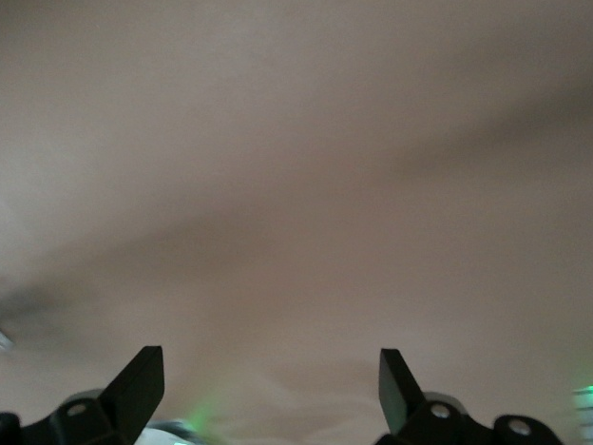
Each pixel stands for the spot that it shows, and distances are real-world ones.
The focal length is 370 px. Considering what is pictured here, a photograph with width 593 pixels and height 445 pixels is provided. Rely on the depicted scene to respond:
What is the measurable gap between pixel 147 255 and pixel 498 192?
0.571m

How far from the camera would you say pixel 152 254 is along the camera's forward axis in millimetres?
660

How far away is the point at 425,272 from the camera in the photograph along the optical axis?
54.4cm

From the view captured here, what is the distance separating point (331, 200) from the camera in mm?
526

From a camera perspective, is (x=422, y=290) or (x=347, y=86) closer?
(x=347, y=86)

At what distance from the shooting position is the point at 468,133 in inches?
17.27

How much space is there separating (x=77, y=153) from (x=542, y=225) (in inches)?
27.31

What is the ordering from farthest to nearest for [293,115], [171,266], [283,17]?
[171,266], [293,115], [283,17]

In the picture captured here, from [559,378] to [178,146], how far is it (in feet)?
2.282

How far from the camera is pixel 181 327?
2.421ft

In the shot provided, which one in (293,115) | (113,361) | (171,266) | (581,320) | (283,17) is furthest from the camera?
(113,361)

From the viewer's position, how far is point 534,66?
1.283 feet

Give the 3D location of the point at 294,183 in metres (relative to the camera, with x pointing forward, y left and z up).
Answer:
(0.528, 0.003, 0.055)

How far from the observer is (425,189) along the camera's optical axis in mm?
485

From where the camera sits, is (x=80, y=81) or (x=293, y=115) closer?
(x=293, y=115)

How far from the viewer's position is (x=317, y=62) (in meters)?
0.443

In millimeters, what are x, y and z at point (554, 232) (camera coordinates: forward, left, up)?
(470, -335, -13)

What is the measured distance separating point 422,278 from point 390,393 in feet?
1.466

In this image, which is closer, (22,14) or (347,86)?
(347,86)

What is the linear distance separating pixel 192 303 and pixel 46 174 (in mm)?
339

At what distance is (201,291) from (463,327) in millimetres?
449

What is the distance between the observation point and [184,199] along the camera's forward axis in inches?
23.09

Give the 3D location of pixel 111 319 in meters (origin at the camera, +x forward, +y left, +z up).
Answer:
(0.782, 0.394, -0.208)
